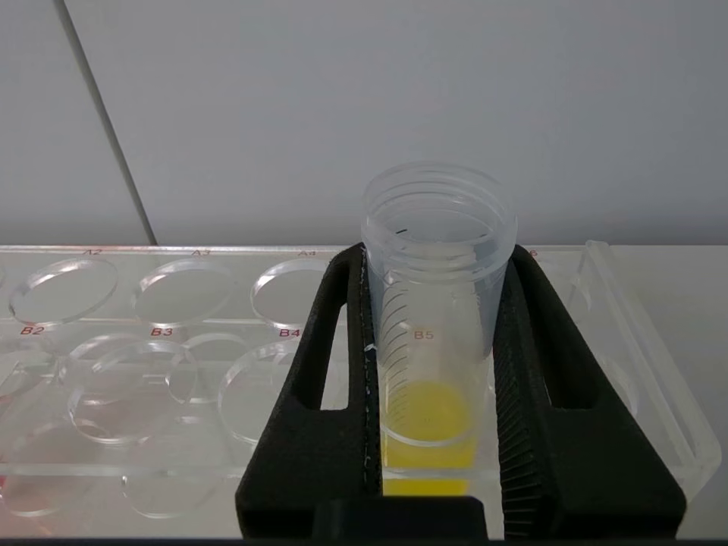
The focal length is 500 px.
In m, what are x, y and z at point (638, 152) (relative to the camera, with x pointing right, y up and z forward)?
(0.152, 0.067, 0.265)

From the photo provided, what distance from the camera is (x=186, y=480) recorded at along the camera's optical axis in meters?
0.173

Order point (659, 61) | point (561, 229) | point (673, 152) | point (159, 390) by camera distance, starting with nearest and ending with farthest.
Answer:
1. point (159, 390)
2. point (659, 61)
3. point (673, 152)
4. point (561, 229)

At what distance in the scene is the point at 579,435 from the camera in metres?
0.074

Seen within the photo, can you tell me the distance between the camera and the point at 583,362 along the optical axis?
0.088m

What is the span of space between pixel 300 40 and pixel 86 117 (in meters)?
0.120

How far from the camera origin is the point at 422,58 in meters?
0.237

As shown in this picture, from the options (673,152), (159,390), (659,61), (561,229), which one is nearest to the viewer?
(159,390)

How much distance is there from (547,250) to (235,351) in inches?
7.10

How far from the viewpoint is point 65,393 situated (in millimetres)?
195

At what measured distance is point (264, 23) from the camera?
229mm

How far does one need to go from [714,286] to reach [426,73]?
0.188 m

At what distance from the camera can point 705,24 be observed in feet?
0.732

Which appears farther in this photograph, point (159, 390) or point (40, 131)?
point (40, 131)

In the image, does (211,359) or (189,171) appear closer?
(211,359)

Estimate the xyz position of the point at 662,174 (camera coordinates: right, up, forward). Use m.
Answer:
(0.171, 0.056, 0.274)

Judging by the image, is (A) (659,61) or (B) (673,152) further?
(B) (673,152)

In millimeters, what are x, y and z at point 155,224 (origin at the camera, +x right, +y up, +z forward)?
(-125, 29, 302)

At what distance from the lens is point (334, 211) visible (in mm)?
294

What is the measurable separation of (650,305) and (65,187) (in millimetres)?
324

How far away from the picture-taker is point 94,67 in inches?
9.62

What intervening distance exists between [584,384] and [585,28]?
20.5 cm

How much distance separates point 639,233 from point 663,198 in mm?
26
